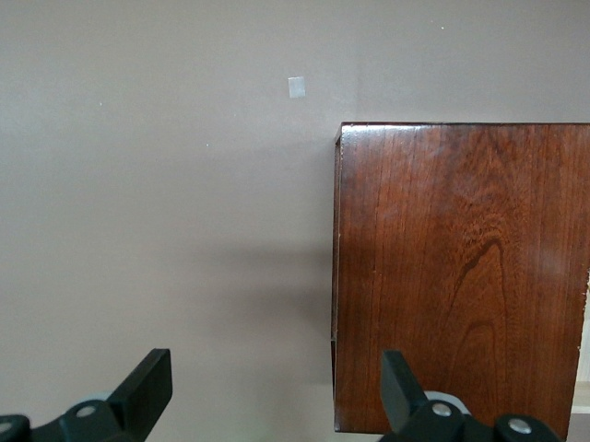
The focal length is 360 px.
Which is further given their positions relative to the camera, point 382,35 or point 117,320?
point 117,320

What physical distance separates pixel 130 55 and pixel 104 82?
6.0 centimetres

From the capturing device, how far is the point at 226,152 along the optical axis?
0.57m

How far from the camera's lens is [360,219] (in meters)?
0.36

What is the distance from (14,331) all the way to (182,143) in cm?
46.6

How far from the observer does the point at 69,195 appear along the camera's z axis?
59.6 cm

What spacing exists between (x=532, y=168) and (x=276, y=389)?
52.1cm

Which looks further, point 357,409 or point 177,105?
point 177,105

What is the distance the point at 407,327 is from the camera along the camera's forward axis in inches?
14.94

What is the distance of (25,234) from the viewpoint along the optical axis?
24.05 inches

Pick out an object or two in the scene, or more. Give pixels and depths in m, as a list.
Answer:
- box (460, 277): 0.368 m

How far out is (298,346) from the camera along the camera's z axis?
0.61 metres

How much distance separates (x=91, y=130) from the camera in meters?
0.58

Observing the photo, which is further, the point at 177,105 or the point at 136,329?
the point at 136,329

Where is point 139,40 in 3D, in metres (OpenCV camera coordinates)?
(-0.245, -0.286, 0.549)

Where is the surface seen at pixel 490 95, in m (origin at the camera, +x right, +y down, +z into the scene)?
(0.291, -0.196, 0.533)

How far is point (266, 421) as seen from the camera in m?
0.64

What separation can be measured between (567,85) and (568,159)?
26.9cm
